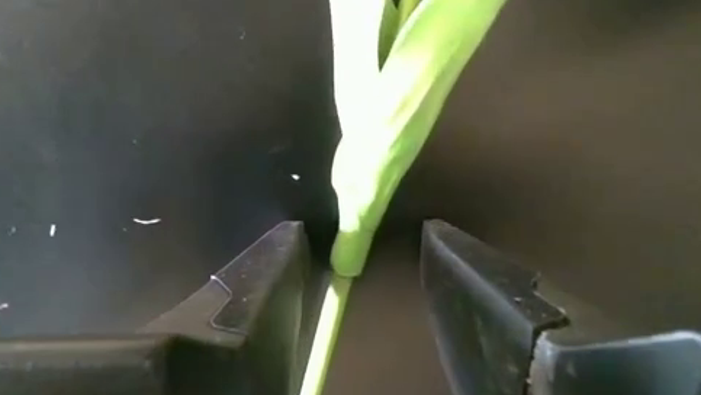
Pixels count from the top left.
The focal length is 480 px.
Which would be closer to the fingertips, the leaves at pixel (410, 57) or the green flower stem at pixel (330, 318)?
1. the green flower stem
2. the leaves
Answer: 1
